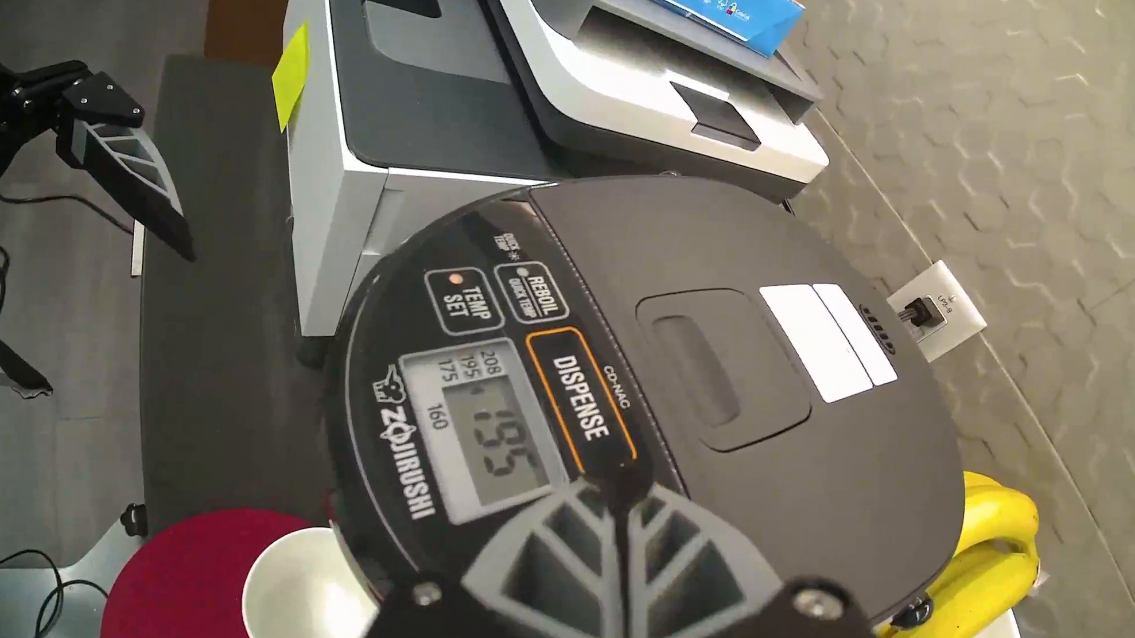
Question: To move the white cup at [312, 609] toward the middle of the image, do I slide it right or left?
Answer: right

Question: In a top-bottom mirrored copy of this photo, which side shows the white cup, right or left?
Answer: left

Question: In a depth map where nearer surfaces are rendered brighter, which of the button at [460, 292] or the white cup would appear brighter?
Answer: the button

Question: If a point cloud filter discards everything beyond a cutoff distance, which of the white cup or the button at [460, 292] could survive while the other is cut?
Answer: the button

